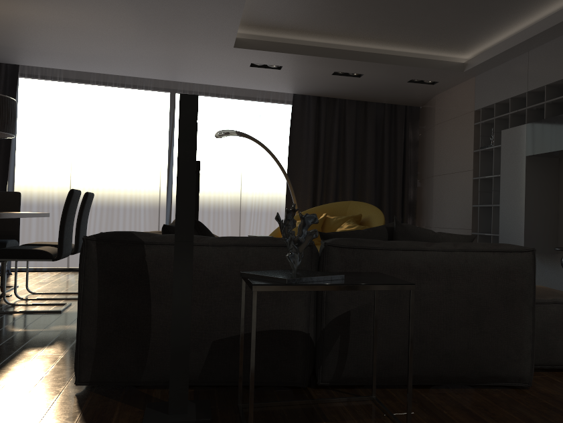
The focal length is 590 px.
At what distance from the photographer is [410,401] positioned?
2.15 metres

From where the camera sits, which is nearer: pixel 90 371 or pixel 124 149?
pixel 90 371

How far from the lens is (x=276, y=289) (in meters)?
2.08

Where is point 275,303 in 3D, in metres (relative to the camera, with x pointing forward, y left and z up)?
(2.71, 0.03, -0.42)

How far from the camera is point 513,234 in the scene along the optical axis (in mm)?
5725

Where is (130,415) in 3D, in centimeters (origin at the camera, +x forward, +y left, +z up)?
(242, 58, -80)

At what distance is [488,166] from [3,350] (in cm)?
506

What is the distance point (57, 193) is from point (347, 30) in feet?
14.4

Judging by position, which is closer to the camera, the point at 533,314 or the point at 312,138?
the point at 533,314

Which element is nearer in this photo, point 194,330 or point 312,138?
point 194,330

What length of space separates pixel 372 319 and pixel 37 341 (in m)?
2.20

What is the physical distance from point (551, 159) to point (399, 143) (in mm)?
3294

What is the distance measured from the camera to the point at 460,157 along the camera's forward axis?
7.00 metres

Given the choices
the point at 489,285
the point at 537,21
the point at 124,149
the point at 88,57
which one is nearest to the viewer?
the point at 489,285

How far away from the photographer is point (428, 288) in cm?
269

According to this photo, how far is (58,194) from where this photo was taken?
8035mm

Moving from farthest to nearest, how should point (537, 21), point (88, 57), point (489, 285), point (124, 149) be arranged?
point (124, 149) > point (88, 57) > point (537, 21) > point (489, 285)

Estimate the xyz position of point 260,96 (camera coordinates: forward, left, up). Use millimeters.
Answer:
(8609, 290, 1664)

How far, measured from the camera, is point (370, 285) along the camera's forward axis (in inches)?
83.7

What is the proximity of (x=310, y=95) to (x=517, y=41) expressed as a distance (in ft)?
11.7

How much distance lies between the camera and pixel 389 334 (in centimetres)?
267

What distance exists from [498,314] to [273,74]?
5092mm

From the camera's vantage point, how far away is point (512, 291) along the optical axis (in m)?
2.69
